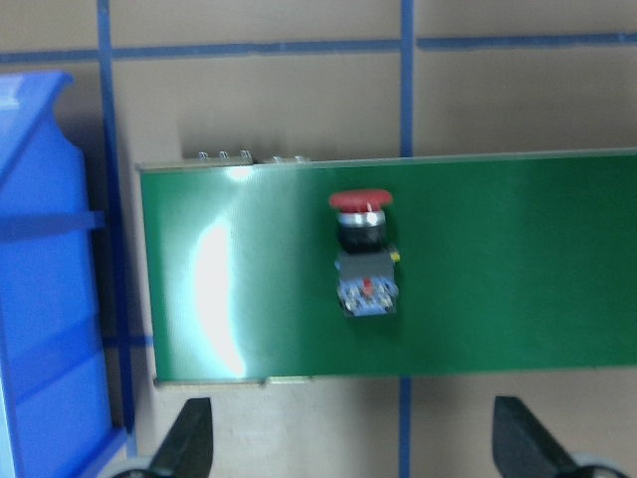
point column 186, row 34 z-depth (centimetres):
36
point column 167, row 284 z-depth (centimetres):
32
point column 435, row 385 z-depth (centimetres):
39
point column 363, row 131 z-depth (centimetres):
37
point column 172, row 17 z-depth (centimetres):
36
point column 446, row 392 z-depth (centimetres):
39
